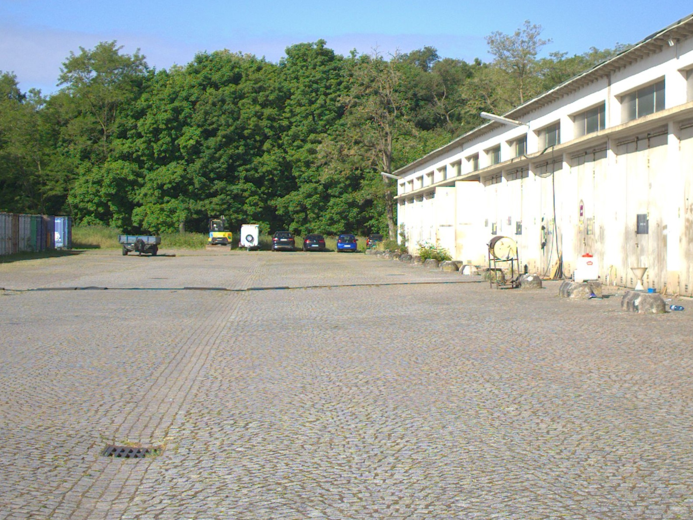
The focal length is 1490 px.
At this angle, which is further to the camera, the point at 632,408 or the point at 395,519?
the point at 632,408

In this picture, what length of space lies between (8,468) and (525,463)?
3404 millimetres

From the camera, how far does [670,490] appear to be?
8589mm

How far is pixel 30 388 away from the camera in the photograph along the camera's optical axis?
47.8 ft

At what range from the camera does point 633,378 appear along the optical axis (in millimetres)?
14941

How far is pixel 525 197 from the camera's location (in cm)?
5482

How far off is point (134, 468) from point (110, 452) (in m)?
0.80

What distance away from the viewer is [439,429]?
11.4 m

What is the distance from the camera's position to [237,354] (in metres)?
18.9

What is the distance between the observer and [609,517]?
788 cm

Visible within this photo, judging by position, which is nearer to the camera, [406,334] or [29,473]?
[29,473]

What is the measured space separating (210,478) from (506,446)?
2.20m

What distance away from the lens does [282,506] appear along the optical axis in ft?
27.9

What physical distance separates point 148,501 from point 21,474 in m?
1.18

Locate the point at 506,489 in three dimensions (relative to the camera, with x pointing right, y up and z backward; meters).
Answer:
(0.94, -1.35, -8.83)

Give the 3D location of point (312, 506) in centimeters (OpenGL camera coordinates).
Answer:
(-19, -138, -844)

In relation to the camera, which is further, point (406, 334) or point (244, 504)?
point (406, 334)

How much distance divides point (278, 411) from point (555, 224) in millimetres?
36705

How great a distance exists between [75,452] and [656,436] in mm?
4175

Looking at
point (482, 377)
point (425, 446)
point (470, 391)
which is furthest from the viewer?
point (482, 377)

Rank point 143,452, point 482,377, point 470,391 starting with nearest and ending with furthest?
point 143,452
point 470,391
point 482,377

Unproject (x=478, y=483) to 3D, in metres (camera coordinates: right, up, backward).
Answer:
(0.79, -1.33, -8.96)

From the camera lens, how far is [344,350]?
62.1 feet
